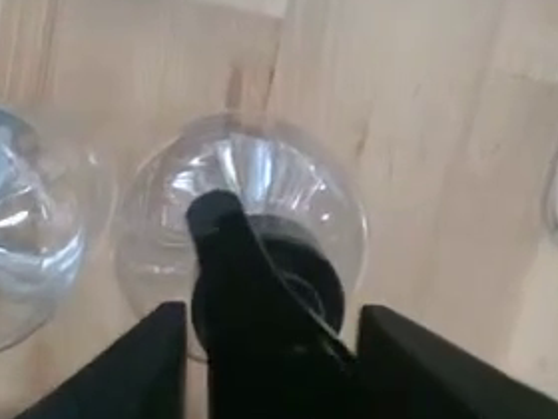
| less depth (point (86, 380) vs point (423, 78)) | point (86, 380) |
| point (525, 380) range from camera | 32.9cm |
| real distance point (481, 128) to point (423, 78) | 3.6cm |
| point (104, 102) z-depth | 27.5cm |
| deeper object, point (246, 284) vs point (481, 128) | point (481, 128) |
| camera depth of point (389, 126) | 29.7cm |
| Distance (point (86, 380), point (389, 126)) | 24.1cm |
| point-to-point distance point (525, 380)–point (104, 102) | 24.2cm |
